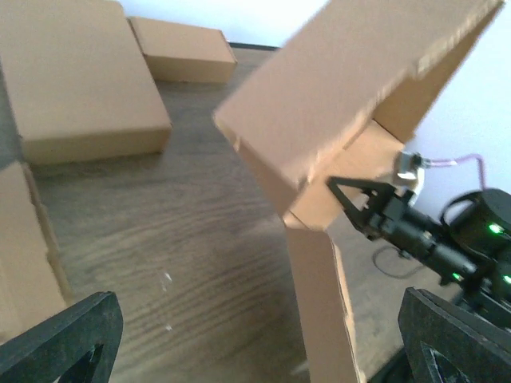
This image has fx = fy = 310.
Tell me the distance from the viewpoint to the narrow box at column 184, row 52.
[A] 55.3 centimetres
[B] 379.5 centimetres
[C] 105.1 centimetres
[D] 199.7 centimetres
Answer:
[A] 55.3 centimetres
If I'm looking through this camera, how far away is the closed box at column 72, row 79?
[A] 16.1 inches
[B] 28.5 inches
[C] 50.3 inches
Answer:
[A] 16.1 inches
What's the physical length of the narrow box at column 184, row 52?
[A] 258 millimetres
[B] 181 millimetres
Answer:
[B] 181 millimetres
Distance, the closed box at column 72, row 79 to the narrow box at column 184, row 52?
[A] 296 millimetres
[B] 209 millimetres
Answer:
[B] 209 millimetres
